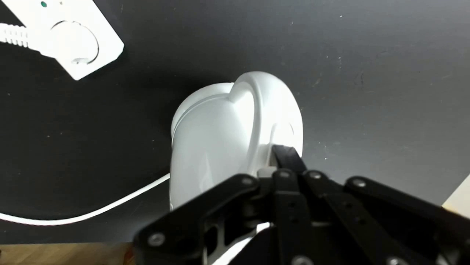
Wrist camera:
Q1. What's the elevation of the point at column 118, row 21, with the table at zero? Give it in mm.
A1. 0 millimeters

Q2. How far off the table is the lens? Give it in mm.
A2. 299 millimeters

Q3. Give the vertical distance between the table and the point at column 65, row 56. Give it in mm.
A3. 45 millimeters

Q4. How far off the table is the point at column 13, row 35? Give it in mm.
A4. 55 millimeters

